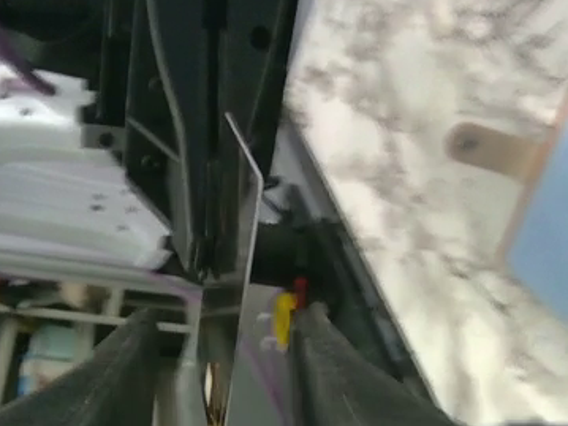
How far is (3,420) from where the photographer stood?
8.0 cm

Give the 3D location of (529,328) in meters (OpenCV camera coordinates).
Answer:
(0.125, 0.059, 0.318)

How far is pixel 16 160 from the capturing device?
405 mm

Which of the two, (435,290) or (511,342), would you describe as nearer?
(511,342)

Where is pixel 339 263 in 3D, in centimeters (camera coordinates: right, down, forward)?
(4.8, 4.4, 54.1)

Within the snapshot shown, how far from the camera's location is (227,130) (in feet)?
0.656

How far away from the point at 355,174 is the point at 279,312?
0.188m

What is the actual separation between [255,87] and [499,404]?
0.225 meters

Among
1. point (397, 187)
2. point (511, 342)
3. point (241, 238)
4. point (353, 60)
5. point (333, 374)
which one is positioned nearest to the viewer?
point (333, 374)

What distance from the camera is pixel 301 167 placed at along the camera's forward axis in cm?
66.6

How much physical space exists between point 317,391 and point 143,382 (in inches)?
1.33

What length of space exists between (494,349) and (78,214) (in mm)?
337

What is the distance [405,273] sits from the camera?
0.443 m

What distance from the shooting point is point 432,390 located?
0.388m

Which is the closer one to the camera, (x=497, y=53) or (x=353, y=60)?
(x=497, y=53)

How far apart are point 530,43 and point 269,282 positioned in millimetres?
342

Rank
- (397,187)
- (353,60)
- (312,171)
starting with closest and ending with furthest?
(397,187) → (353,60) → (312,171)

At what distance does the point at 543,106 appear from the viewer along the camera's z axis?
0.335m

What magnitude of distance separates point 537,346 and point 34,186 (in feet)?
1.246

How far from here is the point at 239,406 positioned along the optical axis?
2.254 ft

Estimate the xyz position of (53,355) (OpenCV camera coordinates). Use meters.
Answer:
(-0.978, 0.603, 2.556)

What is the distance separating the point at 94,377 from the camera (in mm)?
97

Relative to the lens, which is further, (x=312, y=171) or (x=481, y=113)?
(x=312, y=171)
